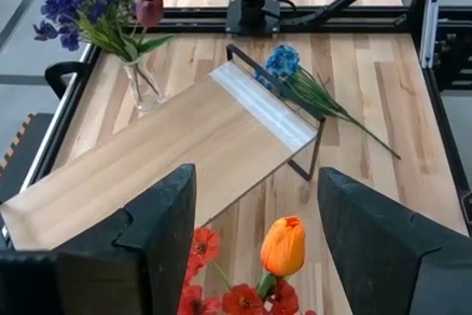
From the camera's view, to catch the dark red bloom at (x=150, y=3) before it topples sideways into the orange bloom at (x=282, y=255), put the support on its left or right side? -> Right.
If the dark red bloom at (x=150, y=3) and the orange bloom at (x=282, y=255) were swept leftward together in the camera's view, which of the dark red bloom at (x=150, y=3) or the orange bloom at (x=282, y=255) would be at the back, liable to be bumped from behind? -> The orange bloom.
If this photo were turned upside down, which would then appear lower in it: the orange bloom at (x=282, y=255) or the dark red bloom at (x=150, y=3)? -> The dark red bloom.
